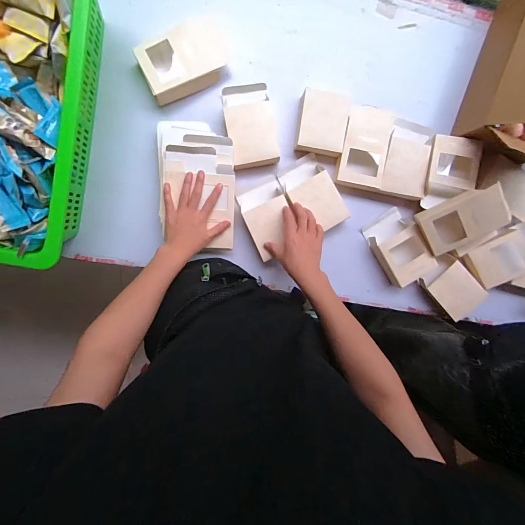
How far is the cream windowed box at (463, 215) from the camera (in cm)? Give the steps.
Opposite edges: (424, 237), (506, 200)
Physical size ≈ 17.8 cm
Size in pixels = √((506 - 424)² + (237 - 200)²) = 90 px
Focal length ≈ 290 px
Depth = focal length × physical size / size in pixels = 290 × 17.8 / 90 = 57.4 cm
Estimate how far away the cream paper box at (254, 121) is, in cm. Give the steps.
Opposite edges: (244, 85), (256, 167)
Physical size ≈ 16.1 cm
Size in pixels = √((256 - 244)² + (167 - 85)²) = 83 px
Depth = focal length × physical size / size in pixels = 290 × 16.1 / 83 = 56.3 cm
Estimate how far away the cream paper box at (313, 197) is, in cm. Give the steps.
Opposite edges: (296, 160), (337, 224)
Physical size ≈ 15.5 cm
Size in pixels = √((337 - 296)² + (224 - 160)²) = 76 px
Depth = focal length × physical size / size in pixels = 290 × 15.5 / 76 = 59.1 cm
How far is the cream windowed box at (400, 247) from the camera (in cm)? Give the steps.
Opposite edges: (380, 216), (417, 280)
Physical size ≈ 15.8 cm
Size in pixels = √((417 - 380)² + (280 - 216)²) = 74 px
Depth = focal length × physical size / size in pixels = 290 × 15.8 / 74 = 61.9 cm
